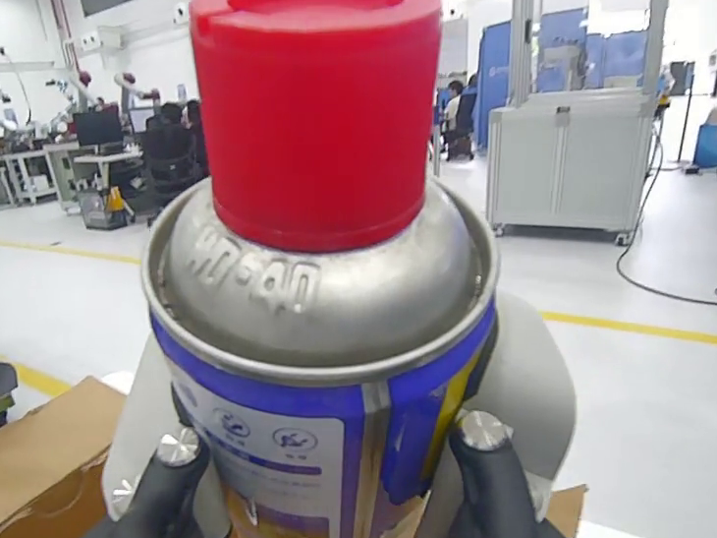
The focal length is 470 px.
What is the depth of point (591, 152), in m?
2.88
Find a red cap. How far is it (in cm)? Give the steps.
Location: (313, 125)
Opposite edges: (203, 116), (432, 108)
Size in pixels = sqrt((432 - 203)^2 + (116 - 108)^2) = 229 px
True size: about 3.2 cm
Depth = focal length * true size / size in pixels = 470 * 3.2 / 229 = 6.6 cm
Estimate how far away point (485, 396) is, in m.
0.09
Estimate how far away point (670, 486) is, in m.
1.23
